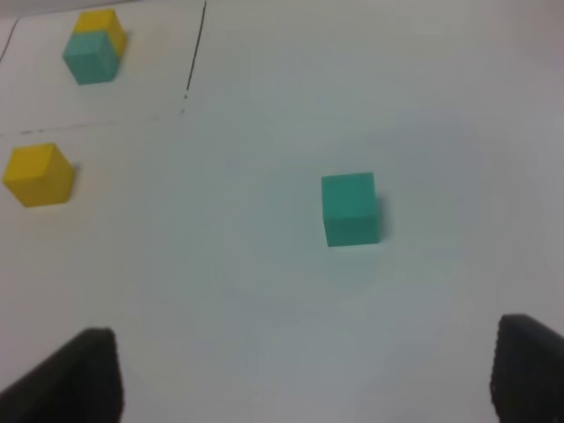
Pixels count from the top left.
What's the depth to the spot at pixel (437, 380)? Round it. approx. 35 cm
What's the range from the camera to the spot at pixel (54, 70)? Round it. approx. 61 cm
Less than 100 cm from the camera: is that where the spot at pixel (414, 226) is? yes
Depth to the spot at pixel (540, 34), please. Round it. approx. 54 cm
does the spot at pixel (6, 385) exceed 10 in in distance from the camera yes
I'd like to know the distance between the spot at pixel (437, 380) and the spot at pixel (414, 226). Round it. approx. 12 cm
